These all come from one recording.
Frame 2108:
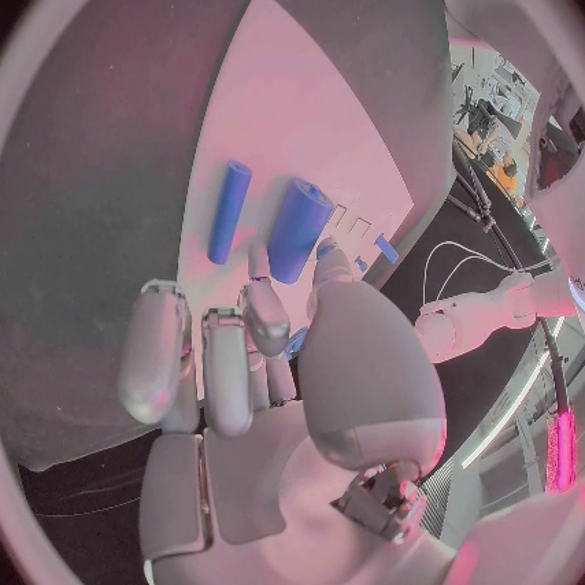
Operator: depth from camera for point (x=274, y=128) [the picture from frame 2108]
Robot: 3.5 inches, roughly.
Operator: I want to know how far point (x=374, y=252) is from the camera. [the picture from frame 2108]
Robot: 13.1 inches from the camera.
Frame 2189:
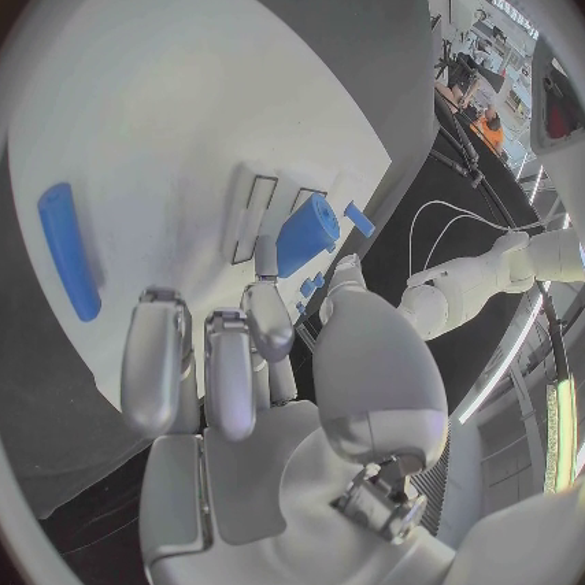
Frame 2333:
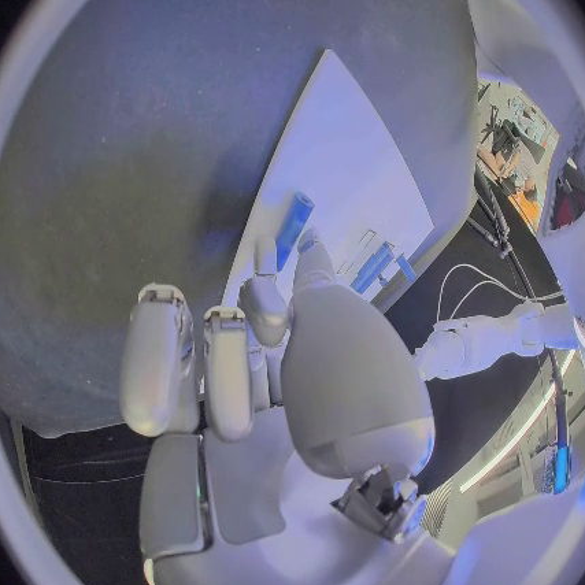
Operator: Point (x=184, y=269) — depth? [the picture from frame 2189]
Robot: Maybe 4.3 inches.
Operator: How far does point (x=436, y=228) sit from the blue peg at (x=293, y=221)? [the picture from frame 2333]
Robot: My estimate is 15.8 inches.
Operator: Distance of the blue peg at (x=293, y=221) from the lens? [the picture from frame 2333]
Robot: The blue peg at (x=293, y=221) sits about 4.4 inches away.
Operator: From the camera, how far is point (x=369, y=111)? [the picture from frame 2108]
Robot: The depth is 4.5 inches.
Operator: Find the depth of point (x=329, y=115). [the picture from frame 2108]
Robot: Depth: 4.0 inches.
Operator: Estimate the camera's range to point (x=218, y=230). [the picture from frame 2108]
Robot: That's 3.8 inches.
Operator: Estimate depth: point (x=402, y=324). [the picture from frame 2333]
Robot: 28.9 inches from the camera.
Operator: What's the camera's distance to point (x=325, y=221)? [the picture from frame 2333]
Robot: It's roughly 5.9 inches from the lens.
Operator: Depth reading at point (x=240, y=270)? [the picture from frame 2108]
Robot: 5.9 inches.
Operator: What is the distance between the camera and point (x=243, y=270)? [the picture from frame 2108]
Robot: Somewhere near 6.0 inches.
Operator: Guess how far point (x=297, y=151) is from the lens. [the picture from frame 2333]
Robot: 3.9 inches.
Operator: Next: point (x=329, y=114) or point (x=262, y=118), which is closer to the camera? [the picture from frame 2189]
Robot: Going with point (x=262, y=118).
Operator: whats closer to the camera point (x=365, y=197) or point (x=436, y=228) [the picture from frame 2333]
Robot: point (x=365, y=197)
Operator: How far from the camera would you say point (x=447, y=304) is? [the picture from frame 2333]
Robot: Point (x=447, y=304) sits about 23.5 inches away.
